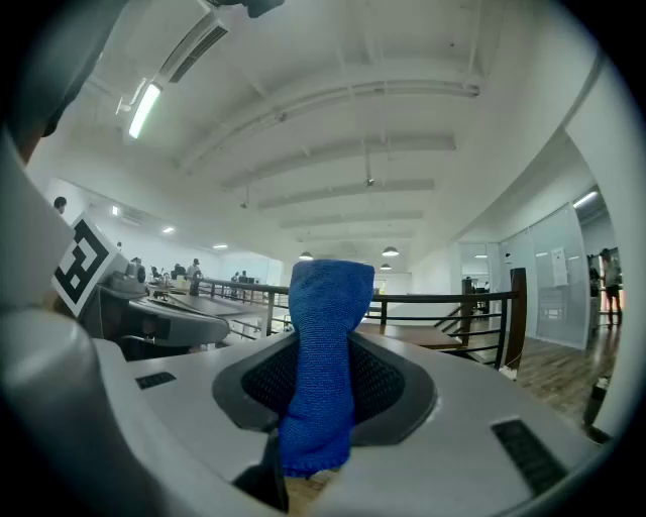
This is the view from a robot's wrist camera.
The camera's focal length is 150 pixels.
Prompt: Depth estimate for pixel x=226, y=131, please. (Unit: metres)
Response: Pixel x=226, y=131 appears at a camera distance of 1.87 m.

Prompt: How far off is the cloth at x=321, y=369 from pixel x=389, y=261? (Unit: metres)
Response: The distance from pixel x=389, y=261 to the cloth at x=321, y=369 is 6.88 m.

Prompt: Tell me the distance between pixel x=250, y=235 and pixel x=319, y=328. (Unit: metres)
Response: The estimated distance from pixel x=319, y=328 to pixel x=250, y=235 is 5.79 m.

Prompt: which is nearer, pixel x=413, y=235 or the cloth at x=321, y=369
Response: Pixel x=413, y=235 and the cloth at x=321, y=369 differ in depth, and the closer of them is the cloth at x=321, y=369.

